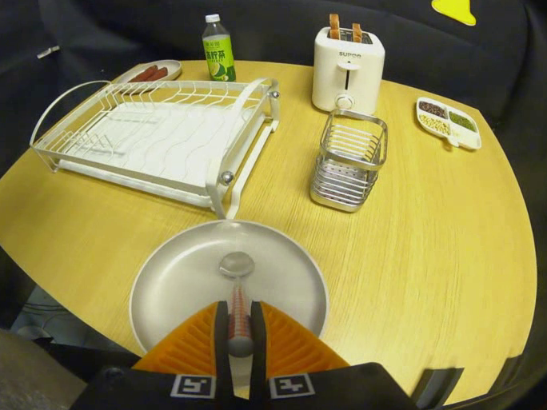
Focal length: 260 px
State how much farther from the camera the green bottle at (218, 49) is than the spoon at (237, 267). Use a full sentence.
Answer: Relative to the camera, the green bottle at (218, 49) is deeper than the spoon at (237, 267) by 18.7 centimeters.
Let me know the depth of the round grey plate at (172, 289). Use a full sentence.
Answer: In camera coordinates, the round grey plate at (172, 289) has a depth of 23.1 centimeters.
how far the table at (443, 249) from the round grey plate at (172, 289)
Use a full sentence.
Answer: The Euclidean distance from the table at (443, 249) to the round grey plate at (172, 289) measures 30.7 centimeters.
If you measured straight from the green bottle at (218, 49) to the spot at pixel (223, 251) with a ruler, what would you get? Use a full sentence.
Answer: A straight line from the green bottle at (218, 49) to the spot at pixel (223, 251) would be 44.6 centimeters long.
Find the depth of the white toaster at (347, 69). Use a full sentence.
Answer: The picture puts the white toaster at (347, 69) at a depth of 35.1 centimeters.
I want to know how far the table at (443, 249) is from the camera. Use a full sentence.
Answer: The picture puts the table at (443, 249) at a depth of 26.4 centimeters.
